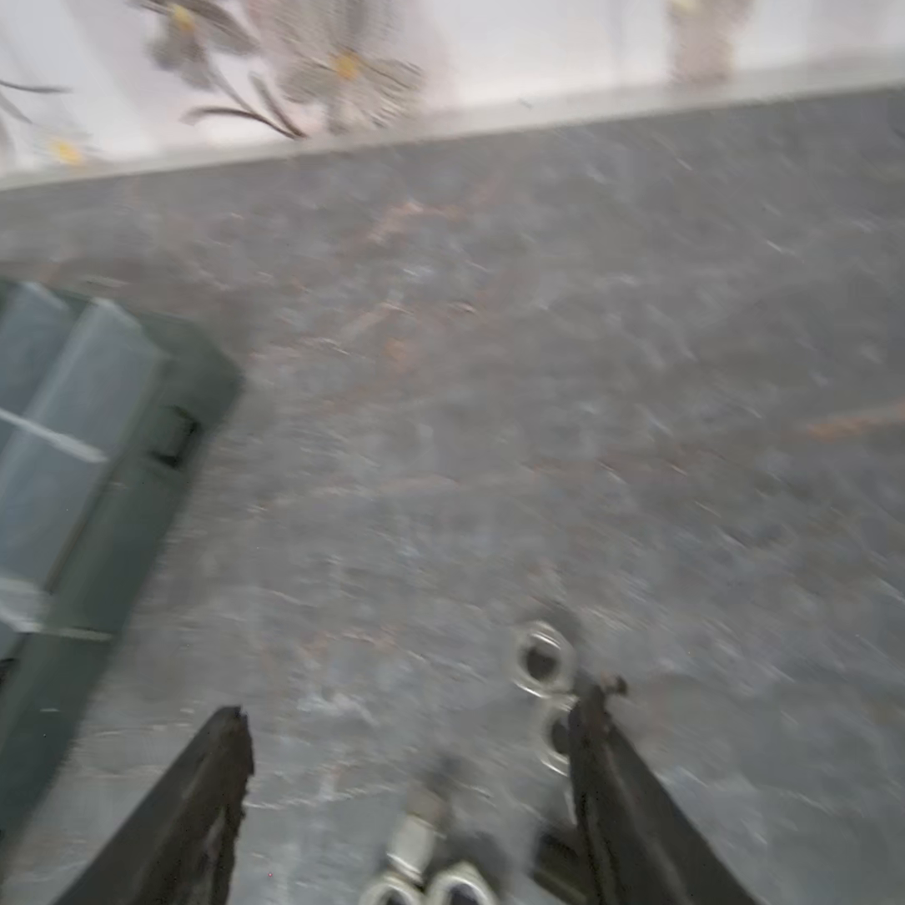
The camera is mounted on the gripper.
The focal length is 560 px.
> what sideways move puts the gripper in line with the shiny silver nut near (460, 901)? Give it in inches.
Right: 0.9 in
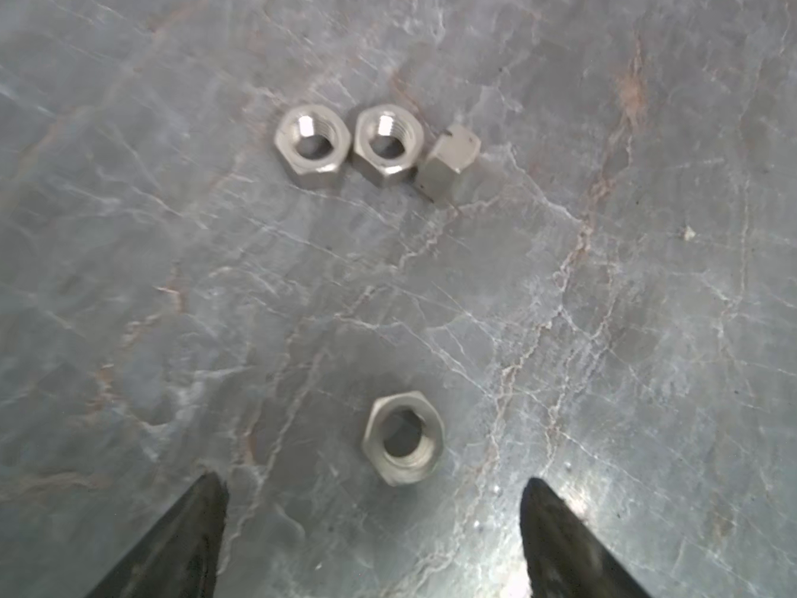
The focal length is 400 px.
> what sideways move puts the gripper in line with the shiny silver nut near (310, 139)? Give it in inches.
Left: 0.8 in
